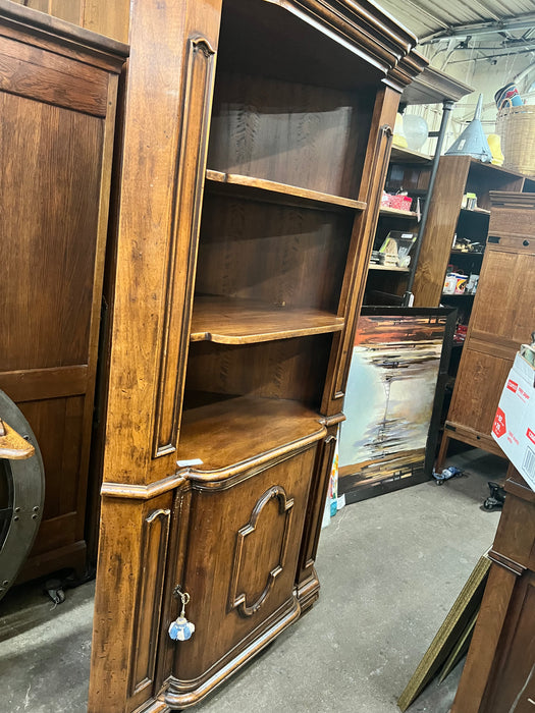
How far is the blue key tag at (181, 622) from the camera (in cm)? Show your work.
Edge pixels: (187, 592), (179, 641)
Real size ~ 13.4 cm
Apparent size = sqrt((187 - 179)**2 + (641 - 592)**2) = 50 px
Focal length ~ 510 px
Distance from the camera = focal length * real size / apparent size = 510 * 13.4 / 50 = 136.7 cm
